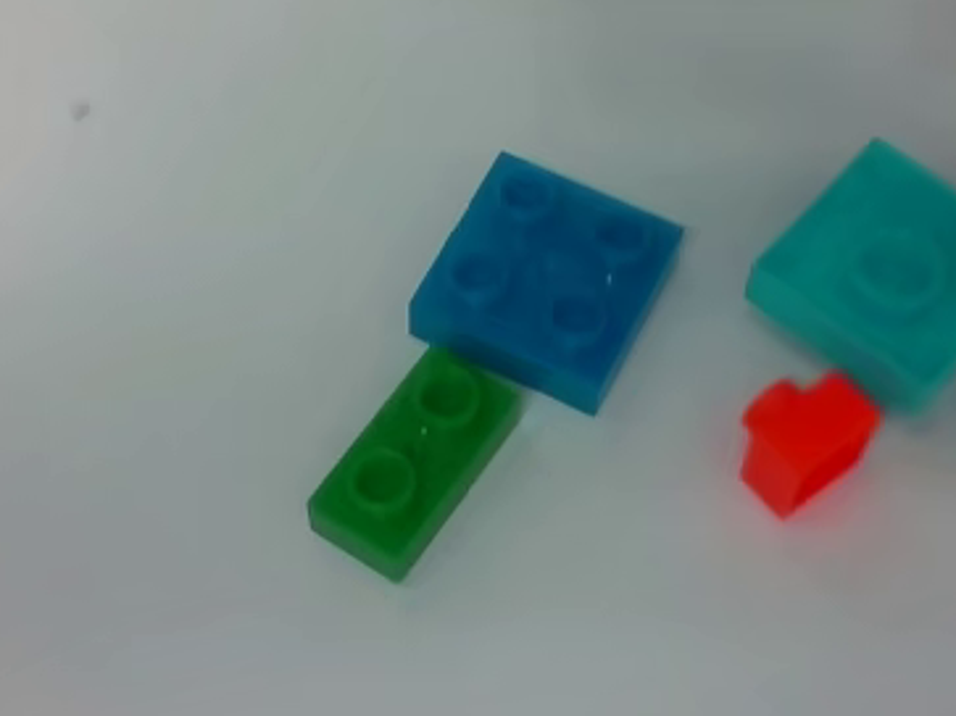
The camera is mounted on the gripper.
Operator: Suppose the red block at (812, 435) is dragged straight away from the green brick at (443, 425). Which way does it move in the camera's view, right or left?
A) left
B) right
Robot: B
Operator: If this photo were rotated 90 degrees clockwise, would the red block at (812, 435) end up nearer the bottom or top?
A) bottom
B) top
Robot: A
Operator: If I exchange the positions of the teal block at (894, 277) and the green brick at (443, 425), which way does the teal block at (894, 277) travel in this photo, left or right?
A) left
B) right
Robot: A
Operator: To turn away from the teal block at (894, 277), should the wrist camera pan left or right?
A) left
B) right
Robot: A
